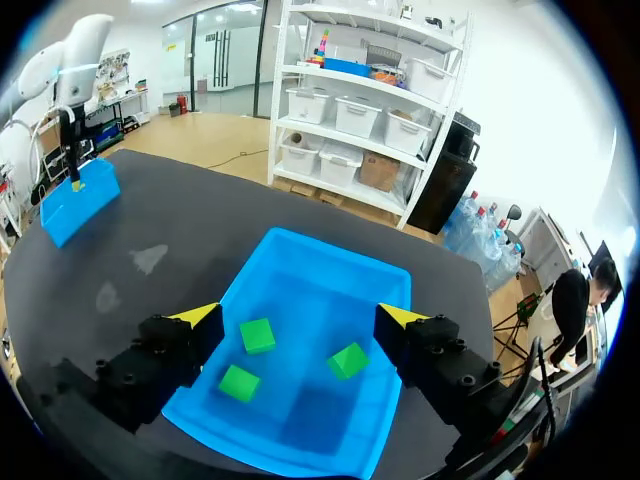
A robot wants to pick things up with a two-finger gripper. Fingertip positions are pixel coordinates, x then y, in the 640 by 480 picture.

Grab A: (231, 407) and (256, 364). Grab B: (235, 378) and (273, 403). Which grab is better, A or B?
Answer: A

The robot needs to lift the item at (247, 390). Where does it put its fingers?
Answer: [[219, 372], [266, 396]]

